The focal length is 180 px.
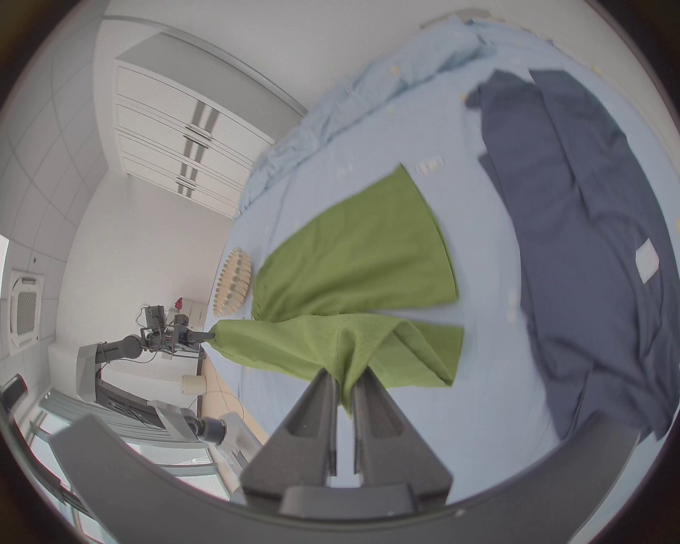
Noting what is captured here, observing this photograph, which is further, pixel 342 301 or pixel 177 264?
pixel 177 264

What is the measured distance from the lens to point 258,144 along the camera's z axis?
1164 millimetres

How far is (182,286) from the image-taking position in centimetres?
253.4

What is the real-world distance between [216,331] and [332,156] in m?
0.592

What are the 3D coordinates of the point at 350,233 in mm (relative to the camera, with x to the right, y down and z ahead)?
(21, -71, 331)

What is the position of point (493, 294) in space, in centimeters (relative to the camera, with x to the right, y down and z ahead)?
(17.1, 2.4, 16.5)

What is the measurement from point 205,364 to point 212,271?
1.787 meters

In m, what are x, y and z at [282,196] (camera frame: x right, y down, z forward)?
(-0.227, -0.305, 0.681)

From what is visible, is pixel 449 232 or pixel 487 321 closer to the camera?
pixel 487 321

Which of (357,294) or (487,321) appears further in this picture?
(357,294)

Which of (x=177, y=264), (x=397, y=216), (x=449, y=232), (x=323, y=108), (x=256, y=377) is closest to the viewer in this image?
(x=449, y=232)

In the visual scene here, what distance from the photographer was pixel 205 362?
2.804m

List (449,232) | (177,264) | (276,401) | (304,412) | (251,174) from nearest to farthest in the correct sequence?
(304,412) < (449,232) < (276,401) < (251,174) < (177,264)

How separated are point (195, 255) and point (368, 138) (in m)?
3.454

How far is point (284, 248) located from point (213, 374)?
10.459 ft

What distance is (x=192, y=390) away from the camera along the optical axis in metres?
2.196

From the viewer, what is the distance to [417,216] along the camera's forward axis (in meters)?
0.249

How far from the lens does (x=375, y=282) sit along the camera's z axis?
267mm

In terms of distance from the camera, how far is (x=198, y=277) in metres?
2.755

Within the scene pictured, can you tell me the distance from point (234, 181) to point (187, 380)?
313.0 centimetres

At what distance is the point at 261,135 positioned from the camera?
1.084 meters

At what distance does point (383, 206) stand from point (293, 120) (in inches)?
62.03

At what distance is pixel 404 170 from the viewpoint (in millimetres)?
296
